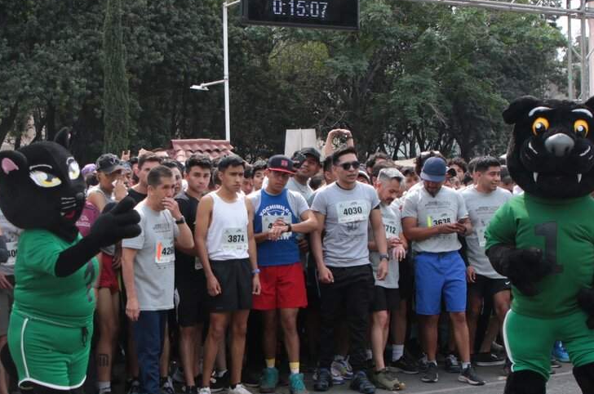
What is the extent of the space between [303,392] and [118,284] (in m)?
1.83

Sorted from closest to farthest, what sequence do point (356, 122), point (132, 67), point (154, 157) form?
point (154, 157)
point (132, 67)
point (356, 122)

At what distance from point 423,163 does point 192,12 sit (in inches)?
861

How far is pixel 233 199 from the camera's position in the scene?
26.0 feet

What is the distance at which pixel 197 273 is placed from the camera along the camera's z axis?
25.7ft

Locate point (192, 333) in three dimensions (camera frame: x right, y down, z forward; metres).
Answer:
(-0.87, 1.14, 7.81)

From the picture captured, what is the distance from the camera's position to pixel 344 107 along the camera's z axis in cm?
3542

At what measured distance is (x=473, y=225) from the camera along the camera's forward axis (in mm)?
9373

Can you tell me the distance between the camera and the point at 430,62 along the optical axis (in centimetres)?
3315

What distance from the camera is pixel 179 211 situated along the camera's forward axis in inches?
300

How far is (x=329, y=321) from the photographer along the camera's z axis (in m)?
8.51

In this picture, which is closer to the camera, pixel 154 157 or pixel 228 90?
pixel 154 157

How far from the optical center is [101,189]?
26.0 ft

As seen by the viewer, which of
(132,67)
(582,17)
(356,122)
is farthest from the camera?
(356,122)

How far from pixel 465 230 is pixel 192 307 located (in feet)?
9.16

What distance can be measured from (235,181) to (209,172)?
0.32 metres

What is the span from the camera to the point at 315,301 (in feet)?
29.9

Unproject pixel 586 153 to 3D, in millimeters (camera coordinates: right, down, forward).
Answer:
(1780, -269, 5979)

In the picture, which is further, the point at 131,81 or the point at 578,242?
the point at 131,81

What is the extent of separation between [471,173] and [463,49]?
22.4 m

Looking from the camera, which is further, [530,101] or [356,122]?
[356,122]

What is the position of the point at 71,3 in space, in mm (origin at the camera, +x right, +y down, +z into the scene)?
(-6385, -5473, 26348)

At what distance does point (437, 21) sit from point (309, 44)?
16.2 feet
